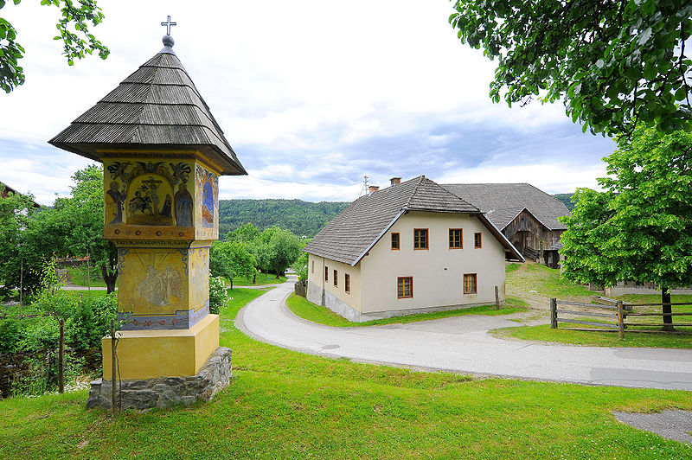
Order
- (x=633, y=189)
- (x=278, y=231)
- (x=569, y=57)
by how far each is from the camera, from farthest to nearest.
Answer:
(x=278, y=231)
(x=633, y=189)
(x=569, y=57)

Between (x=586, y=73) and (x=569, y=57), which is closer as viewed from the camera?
(x=586, y=73)

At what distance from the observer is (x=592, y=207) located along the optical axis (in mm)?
12945

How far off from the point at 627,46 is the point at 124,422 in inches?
295

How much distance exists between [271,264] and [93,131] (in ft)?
164

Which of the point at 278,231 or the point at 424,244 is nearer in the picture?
the point at 424,244

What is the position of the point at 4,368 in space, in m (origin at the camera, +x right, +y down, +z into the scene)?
(-9.92, 4.03, 9.54)

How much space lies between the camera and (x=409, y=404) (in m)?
5.53

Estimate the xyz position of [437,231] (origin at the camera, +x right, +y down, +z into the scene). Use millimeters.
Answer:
(5000, 71, 17984)

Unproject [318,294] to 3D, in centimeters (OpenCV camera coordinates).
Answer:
(-200, 472, 2405)

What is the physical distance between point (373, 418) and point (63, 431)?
4.26m

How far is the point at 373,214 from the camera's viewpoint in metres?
20.2

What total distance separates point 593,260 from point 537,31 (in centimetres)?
1084

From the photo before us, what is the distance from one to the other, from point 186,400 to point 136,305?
168 centimetres

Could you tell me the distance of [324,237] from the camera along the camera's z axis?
25672 millimetres

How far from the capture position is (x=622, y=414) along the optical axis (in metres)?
5.50

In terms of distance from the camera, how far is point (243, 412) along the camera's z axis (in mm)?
4992

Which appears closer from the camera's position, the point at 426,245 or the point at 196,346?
the point at 196,346

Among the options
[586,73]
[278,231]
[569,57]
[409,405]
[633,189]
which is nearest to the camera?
[586,73]

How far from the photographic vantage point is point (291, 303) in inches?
1018

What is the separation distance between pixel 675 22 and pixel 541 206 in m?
43.4

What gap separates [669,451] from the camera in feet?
14.3

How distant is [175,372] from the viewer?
5.12 m
